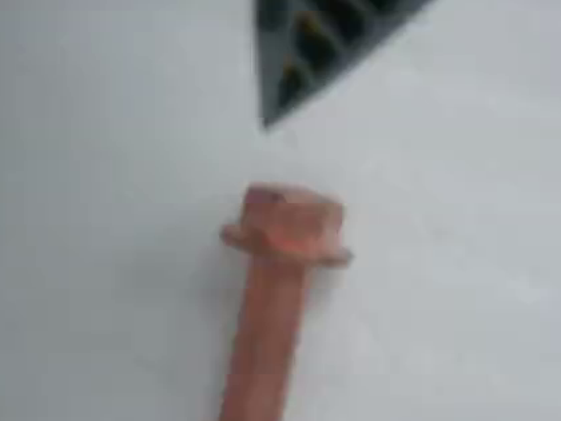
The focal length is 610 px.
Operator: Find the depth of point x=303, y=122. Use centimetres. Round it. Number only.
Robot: 22
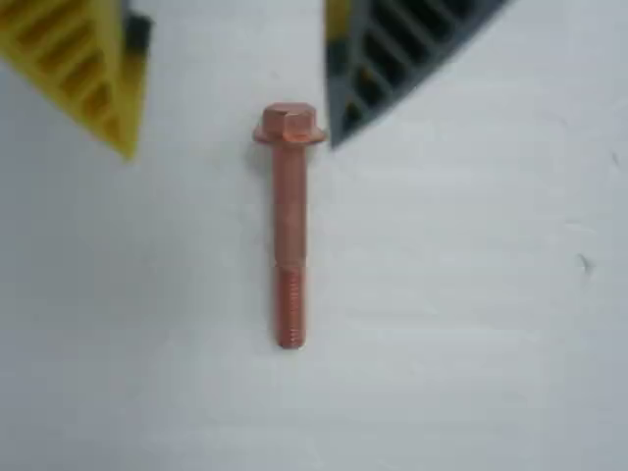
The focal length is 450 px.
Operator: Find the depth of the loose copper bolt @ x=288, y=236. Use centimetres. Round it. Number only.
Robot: 18
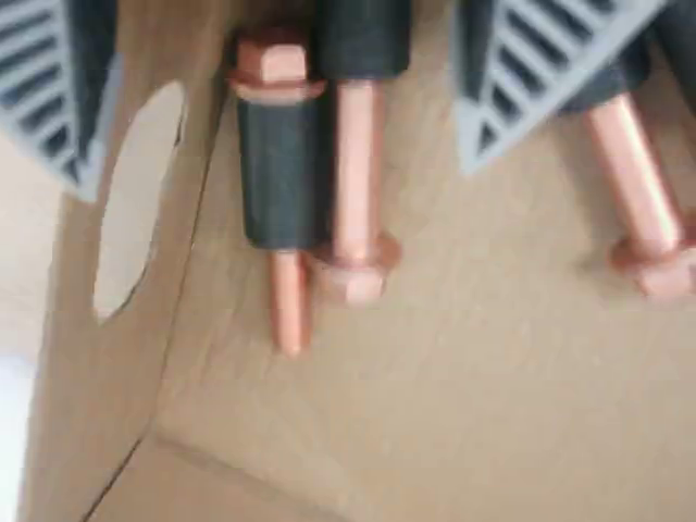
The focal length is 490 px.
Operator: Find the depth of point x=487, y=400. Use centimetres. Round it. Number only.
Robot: 15
